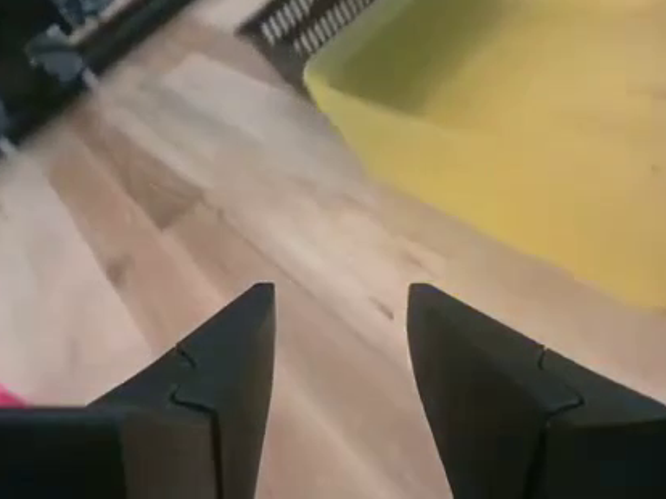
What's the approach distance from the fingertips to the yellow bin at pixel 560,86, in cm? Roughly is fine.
18
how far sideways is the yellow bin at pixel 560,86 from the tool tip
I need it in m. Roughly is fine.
right by 0.13
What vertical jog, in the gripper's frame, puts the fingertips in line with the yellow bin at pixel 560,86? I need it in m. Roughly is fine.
up by 0.02
